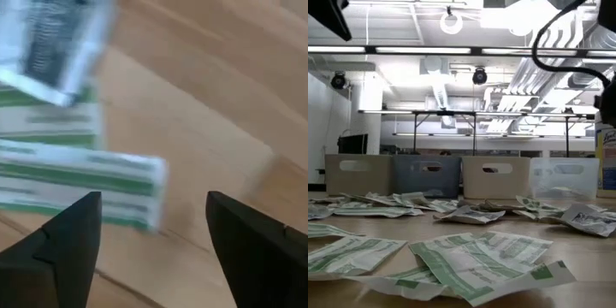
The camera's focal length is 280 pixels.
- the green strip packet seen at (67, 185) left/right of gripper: left
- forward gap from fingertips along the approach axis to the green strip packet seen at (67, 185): 0.014m
